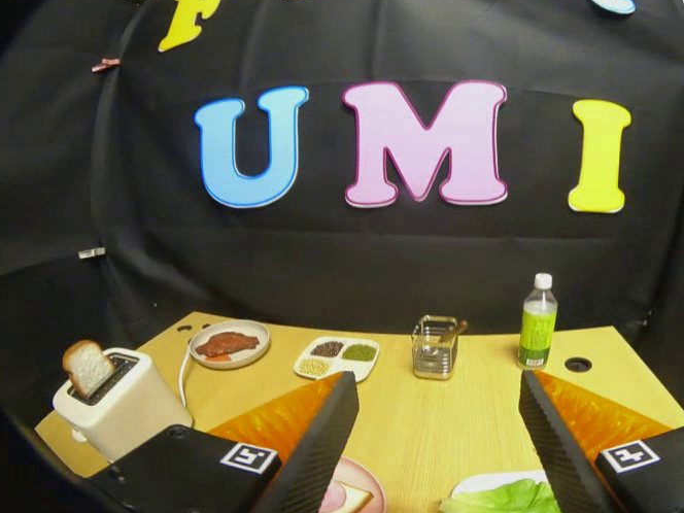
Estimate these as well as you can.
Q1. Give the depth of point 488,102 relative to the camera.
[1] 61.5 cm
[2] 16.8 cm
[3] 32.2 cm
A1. 1

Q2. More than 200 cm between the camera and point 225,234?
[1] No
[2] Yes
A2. 1

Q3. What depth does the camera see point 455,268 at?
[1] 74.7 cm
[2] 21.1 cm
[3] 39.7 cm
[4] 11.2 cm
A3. 1

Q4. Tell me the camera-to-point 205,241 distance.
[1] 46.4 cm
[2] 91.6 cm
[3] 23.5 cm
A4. 2

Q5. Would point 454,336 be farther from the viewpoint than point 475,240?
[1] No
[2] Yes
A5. 1

